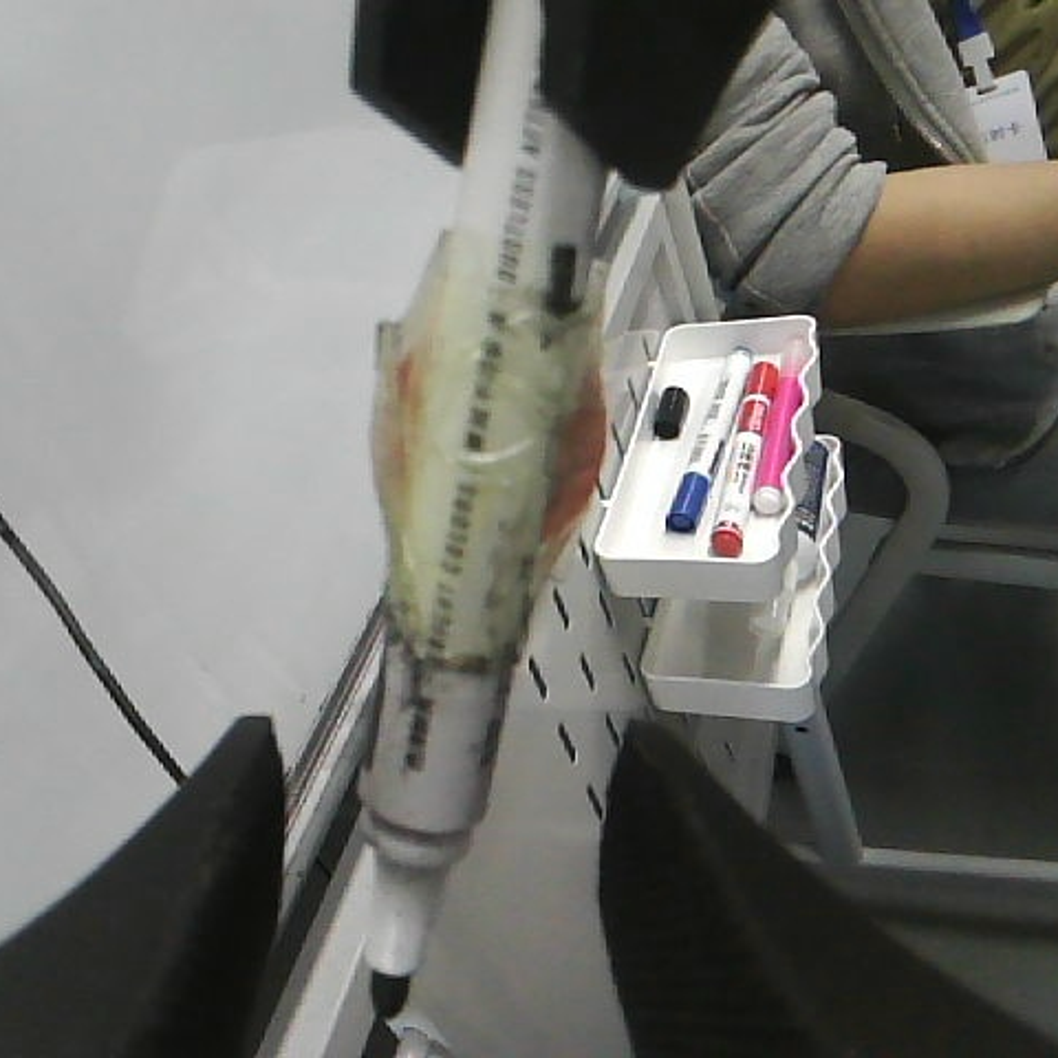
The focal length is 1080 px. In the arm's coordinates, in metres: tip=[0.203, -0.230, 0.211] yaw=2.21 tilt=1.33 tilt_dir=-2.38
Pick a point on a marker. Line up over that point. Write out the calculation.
Marker: at (682, 516)
Where the gripper would land: (442, 794)
Error right in the image ~ 0.017 m
Error up in the image ~ 0.349 m
Image right, in the arm's axes = (cos(yaw), sin(yaw)) = (cos(2.21), sin(2.21)) = (-0.597, 0.803)
Image up, in the arm's axes = (-sin(yaw), cos(yaw)) = (-0.803, -0.597)
Move = error right * image right + error up * image up = 0.017 * (-0.597, 0.803) + 0.349 * (-0.803, -0.597) = (-0.290, -0.195) m
Goal = tip + move = (0.203, -0.230) + (-0.290, -0.195) = (-0.087, -0.425) m
Length of the move = sqrt((-0.290)**2 + (-0.195)**2) = 0.349 m
Lined up before the move (within 0.02 m)? 0.349 >= 0.02, so no
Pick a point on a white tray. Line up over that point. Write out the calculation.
White tray: at (649, 563)
Where the gripper would land: (442, 794)
Error right in the image ~ -0.004 m
Error up in the image ~ 0.315 m
Image right, in the arm's axes = (cos(yaw), sin(yaw)) = (cos(2.21), sin(2.21)) = (-0.597, 0.803)
Image up, in the arm's axes = (-sin(yaw), cos(yaw)) = (-0.803, -0.597)
Move = error right * image right + error up * image up = -0.004 * (-0.597, 0.803) + 0.315 * (-0.803, -0.597) = (-0.251, -0.191) m
Goal = tip + move = (0.203, -0.230) + (-0.251, -0.191) = (-0.048, -0.421) m
Length of the move = sqrt((-0.251)**2 + (-0.191)**2) = 0.315 m
Lined up before the move (within 0.02 m)? 0.315 >= 0.02, so no
